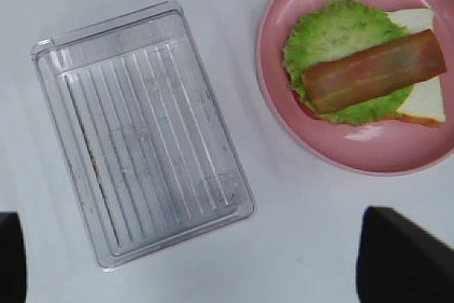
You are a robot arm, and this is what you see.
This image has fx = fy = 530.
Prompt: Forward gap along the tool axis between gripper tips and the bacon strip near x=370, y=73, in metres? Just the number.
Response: 0.341

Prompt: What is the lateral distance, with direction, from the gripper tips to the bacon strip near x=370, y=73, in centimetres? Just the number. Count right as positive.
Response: 16.2

